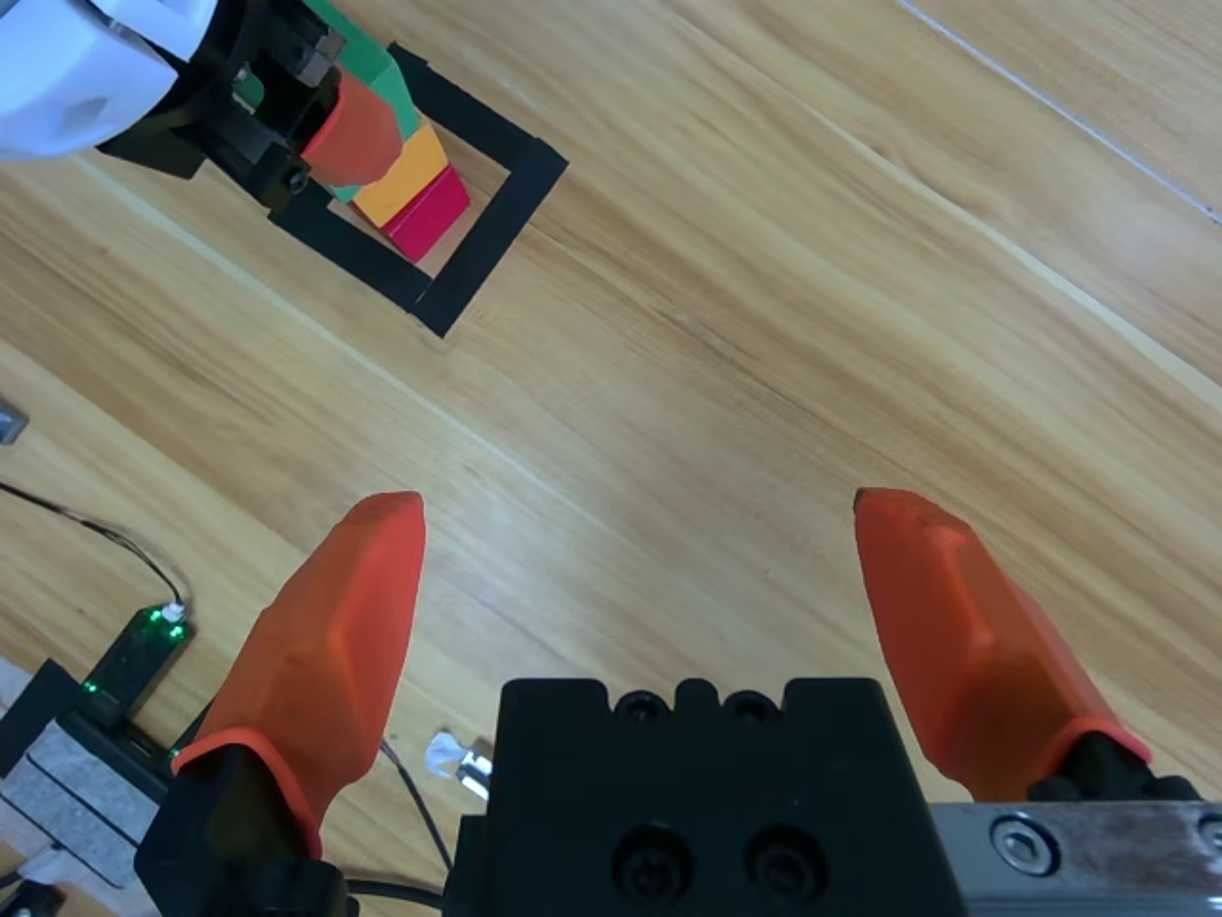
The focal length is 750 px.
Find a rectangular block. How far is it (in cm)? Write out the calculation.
Position in the image: (440, 205)
Edge pixels: (398, 247), (461, 183)
Apparent size = √((461 − 398)² + (247 − 183)²) = 90 px
Real size ≈ 3.9 cm
Distance from the camera = focal length × real size / apparent size = 750 × 3.9 / 90 = 32.5 cm
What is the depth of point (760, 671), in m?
0.347
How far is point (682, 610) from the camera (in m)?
0.347
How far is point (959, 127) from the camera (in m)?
0.351
